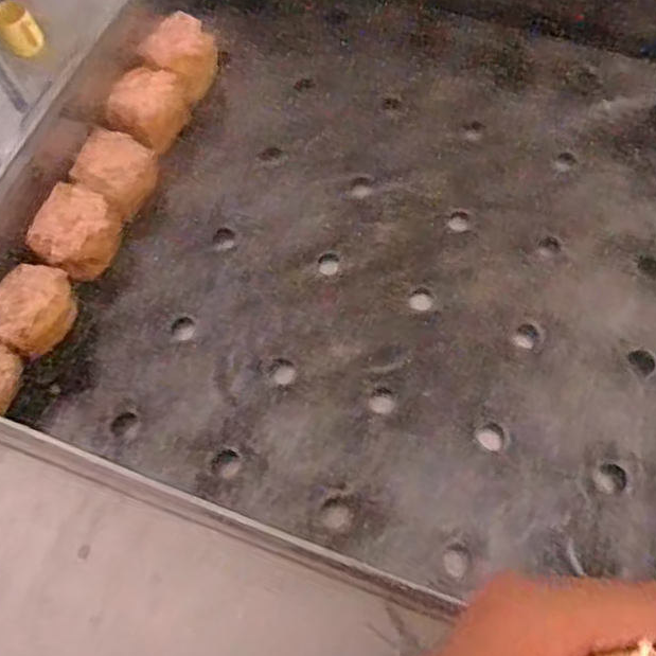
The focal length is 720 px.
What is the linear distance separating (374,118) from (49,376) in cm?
27.5

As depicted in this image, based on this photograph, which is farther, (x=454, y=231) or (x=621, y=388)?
(x=454, y=231)

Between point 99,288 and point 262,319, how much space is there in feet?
0.34

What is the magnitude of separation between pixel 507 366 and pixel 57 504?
0.27 metres

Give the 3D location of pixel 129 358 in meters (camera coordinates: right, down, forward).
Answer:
(-0.118, 0.017, 0.443)

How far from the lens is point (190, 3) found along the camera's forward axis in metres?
0.49

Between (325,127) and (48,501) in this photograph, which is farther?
(325,127)

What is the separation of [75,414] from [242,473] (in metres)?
0.10

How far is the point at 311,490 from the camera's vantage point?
40.3 centimetres

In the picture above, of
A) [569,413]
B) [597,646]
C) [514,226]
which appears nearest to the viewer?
[597,646]

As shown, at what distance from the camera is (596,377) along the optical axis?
0.42 m

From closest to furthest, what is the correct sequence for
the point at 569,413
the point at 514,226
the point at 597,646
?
1. the point at 597,646
2. the point at 569,413
3. the point at 514,226

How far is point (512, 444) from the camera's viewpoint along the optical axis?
0.41 meters

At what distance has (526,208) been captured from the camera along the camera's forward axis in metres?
0.47

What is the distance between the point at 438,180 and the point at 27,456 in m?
0.30

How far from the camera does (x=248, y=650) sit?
40.0 cm

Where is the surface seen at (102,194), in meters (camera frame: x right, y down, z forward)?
(-0.138, -0.082, 0.440)

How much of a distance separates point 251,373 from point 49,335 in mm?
117

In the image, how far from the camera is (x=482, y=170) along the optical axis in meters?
0.48

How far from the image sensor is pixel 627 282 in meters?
0.43

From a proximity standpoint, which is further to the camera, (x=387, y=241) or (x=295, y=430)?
(x=387, y=241)

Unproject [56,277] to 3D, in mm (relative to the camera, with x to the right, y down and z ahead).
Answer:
(-153, -30, 416)

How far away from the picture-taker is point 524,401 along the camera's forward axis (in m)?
0.42
